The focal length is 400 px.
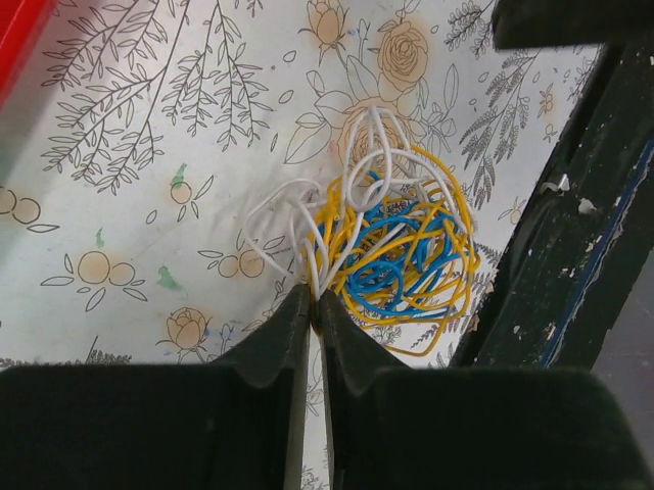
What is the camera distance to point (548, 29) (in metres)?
0.07

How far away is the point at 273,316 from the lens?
11.0 centimetres

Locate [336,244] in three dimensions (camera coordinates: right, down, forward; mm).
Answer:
(7, -2, 160)

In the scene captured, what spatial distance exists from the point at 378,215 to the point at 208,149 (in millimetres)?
81

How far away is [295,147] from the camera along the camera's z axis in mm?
170

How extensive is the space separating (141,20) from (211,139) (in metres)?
0.04

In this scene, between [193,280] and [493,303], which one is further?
[493,303]

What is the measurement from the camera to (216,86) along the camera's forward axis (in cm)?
15.2

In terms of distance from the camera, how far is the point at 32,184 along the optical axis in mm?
136

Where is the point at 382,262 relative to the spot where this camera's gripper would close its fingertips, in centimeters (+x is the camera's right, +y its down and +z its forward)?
(2.9, -1.2, 2.3)

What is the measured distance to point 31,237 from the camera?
140 millimetres

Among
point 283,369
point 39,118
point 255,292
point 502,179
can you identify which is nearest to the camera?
point 283,369

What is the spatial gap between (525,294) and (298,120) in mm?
189

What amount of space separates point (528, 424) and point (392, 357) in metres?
0.06

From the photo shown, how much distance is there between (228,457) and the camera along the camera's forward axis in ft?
0.15

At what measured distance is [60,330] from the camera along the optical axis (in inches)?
5.97

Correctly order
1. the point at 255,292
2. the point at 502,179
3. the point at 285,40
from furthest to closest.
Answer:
the point at 502,179
the point at 255,292
the point at 285,40

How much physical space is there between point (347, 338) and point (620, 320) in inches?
12.20

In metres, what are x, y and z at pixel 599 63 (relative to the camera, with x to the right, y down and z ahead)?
(0.164, -0.108, 0.232)

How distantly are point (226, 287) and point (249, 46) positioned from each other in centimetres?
9.7

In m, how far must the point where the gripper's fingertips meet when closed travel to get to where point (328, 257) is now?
0.02

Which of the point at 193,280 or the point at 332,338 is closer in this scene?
the point at 332,338

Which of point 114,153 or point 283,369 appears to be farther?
point 114,153

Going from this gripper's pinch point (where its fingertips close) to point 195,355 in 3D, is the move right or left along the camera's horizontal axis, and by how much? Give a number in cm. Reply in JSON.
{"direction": "left", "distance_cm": 5.3}

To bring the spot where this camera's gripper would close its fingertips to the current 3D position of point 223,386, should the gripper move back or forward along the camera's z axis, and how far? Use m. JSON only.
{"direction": "back", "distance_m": 0.110}

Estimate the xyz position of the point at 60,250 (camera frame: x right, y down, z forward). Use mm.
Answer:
(-94, 1, 145)

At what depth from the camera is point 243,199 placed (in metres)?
0.17
